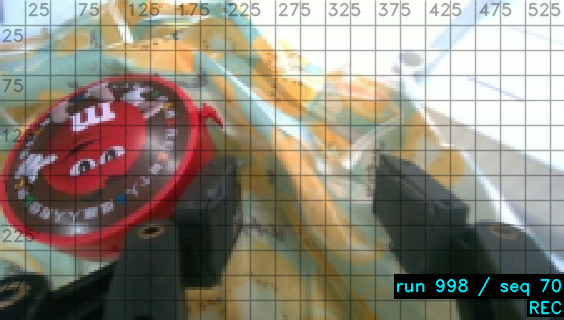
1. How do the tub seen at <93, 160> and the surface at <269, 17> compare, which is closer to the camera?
the tub seen at <93, 160>
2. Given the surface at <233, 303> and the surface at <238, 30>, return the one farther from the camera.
the surface at <238, 30>
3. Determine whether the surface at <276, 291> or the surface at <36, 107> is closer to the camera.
the surface at <276, 291>
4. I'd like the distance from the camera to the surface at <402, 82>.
139 millimetres
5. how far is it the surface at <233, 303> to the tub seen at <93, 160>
71 millimetres
